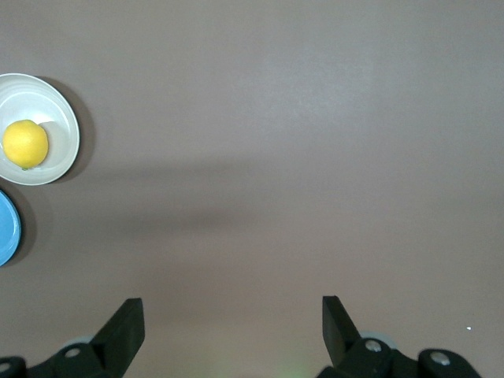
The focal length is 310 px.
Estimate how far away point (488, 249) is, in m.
0.590
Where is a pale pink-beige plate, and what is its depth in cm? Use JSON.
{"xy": [57, 106], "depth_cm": 54.6}
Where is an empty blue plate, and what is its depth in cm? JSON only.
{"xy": [6, 228], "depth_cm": 57.5}
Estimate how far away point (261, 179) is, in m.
0.571
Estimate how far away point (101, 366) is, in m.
0.103
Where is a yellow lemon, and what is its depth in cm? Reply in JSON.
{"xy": [25, 143], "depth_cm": 50.6}
